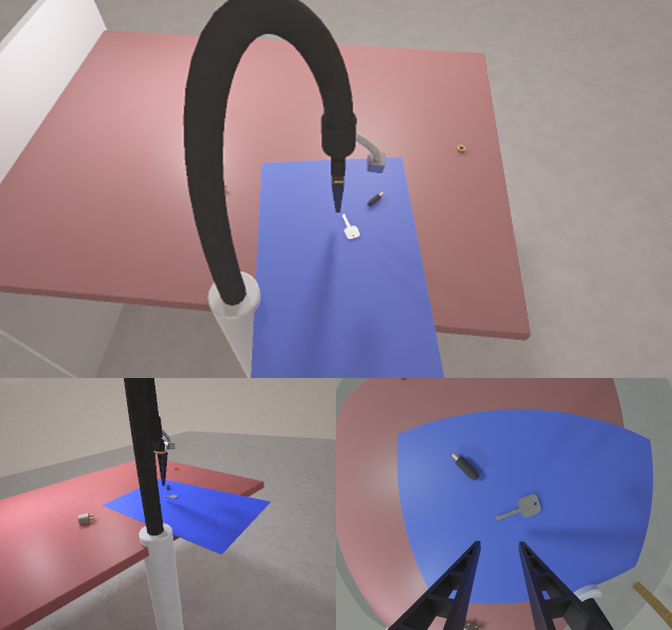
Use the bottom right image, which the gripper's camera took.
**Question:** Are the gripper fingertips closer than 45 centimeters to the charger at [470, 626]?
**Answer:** yes

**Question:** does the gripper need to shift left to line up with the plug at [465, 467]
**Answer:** yes

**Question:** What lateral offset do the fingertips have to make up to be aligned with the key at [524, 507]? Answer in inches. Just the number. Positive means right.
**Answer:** +1.2

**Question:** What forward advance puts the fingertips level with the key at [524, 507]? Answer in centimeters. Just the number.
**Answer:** 4.9

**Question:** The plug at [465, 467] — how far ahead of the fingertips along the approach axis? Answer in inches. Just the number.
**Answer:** 1.6

